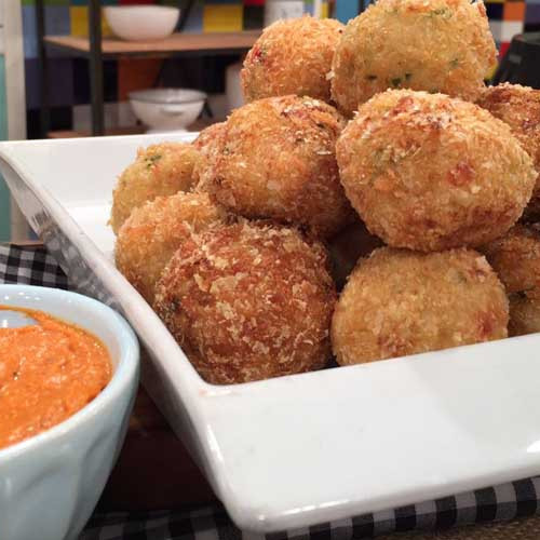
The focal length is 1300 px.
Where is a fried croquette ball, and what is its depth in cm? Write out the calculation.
Location: (432, 172)
Edges: (337, 144), (529, 198)
Size in pixels = √((529 − 337)² + (198 − 144)²) = 199 px
Physical size ≈ 5.4 cm
Distance = focal length × physical size ÷ size in pixels = 1300 × 5.4 ÷ 199 = 35.3 cm
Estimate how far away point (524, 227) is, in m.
0.382
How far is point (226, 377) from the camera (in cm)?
36.2
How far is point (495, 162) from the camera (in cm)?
35.1
